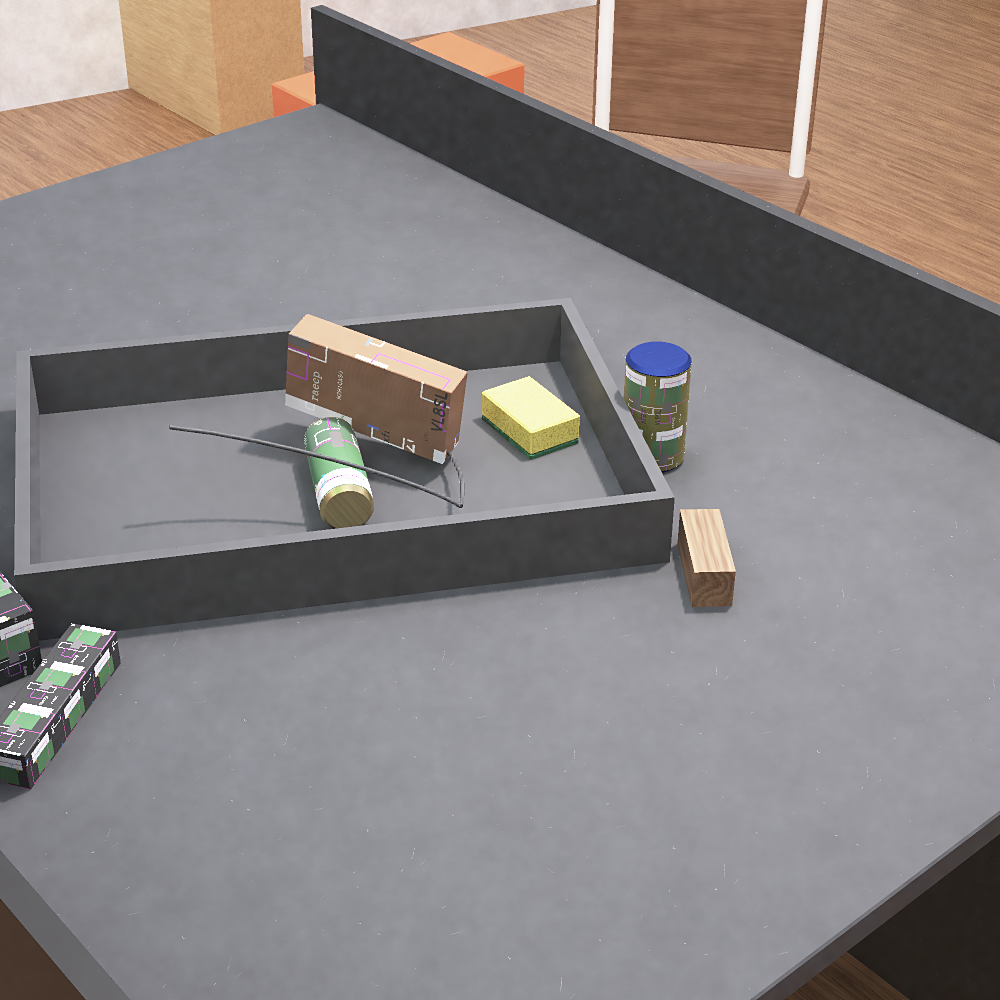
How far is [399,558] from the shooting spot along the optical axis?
1.648 meters

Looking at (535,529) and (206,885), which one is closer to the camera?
(206,885)

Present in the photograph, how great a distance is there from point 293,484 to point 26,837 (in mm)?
519

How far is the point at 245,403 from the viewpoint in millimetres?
1946

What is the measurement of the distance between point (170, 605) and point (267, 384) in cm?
40.7

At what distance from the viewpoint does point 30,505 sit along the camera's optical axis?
1.663 metres

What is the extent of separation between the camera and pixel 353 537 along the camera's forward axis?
5.327 feet

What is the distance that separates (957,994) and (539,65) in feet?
11.193

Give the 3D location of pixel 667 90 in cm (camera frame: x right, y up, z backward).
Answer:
(31.5, 77.0, -338.5)

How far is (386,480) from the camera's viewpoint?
182.5cm

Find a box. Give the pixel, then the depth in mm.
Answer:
[375, 387], 1797 mm

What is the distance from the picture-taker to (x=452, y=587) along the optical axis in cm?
168.0

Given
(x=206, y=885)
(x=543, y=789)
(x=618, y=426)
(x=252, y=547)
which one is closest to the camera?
(x=206, y=885)

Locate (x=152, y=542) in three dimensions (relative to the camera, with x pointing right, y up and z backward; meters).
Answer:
(-0.335, -0.041, -1.734)

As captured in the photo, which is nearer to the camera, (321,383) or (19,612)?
(19,612)

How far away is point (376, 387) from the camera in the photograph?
5.893ft

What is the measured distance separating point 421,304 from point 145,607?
656 mm

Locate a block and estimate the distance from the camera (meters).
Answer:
[706, 558], 1.656 meters

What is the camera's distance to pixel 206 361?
1.930 meters
